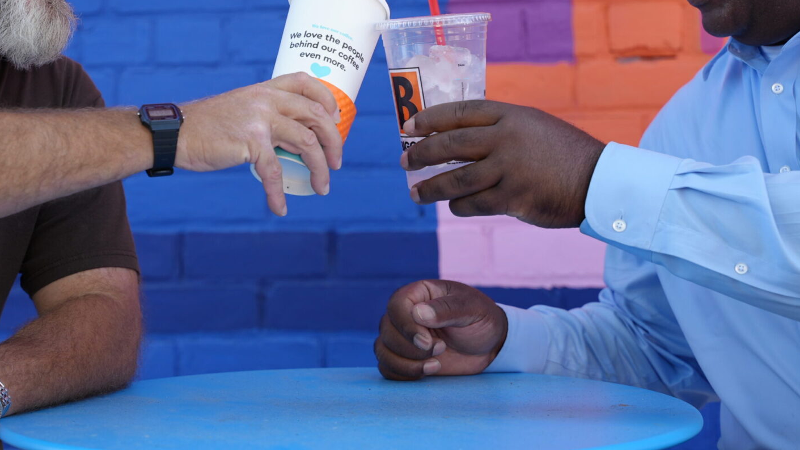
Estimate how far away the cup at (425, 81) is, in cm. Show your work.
Opposite edges: (431, 15), (430, 177)
Actual span ≈ 14.1 cm
Span in pixels = √((431 - 430)² + (177 - 15)²) = 162 px
Focal length ≈ 1930 px
Depth = focal length · actual span / span in pixels = 1930 · 14.1 / 162 = 168.0 cm
